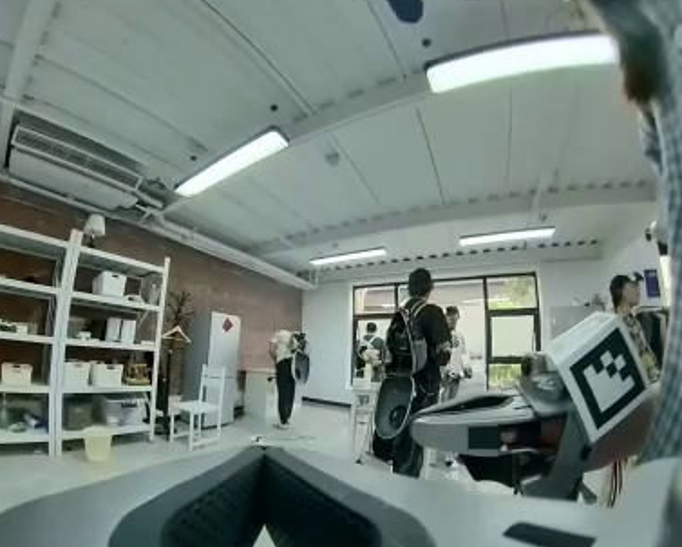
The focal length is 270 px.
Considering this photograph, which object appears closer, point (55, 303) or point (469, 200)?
point (55, 303)

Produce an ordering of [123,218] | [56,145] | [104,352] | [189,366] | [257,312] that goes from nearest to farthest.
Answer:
[56,145]
[104,352]
[123,218]
[189,366]
[257,312]

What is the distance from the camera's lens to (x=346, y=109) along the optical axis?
6.267ft

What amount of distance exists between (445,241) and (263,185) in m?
3.042

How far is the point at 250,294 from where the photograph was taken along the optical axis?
4564 mm

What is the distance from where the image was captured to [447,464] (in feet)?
7.810

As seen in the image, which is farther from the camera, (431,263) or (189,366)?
(431,263)

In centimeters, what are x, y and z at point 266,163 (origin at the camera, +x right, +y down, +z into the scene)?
(-68.5, -110.6, 261.8)

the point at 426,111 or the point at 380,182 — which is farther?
the point at 380,182

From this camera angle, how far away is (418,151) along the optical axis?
254.7 cm

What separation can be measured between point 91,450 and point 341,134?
3.384m

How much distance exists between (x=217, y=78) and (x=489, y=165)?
2.496m

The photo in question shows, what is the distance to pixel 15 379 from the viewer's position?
1.000m

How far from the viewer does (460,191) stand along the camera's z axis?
314.9cm

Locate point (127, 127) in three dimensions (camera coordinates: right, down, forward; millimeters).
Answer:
(-1704, -1354, 1794)

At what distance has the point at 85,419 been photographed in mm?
1467

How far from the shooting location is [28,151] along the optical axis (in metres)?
1.284

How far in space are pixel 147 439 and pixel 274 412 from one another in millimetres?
2129

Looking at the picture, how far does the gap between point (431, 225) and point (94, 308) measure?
13.228 feet

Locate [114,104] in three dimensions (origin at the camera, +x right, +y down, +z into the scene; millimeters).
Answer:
(-1619, -1431, 1539)

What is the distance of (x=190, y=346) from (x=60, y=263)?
1876mm

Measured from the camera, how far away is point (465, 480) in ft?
6.619

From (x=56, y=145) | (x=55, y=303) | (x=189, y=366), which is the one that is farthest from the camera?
(x=189, y=366)
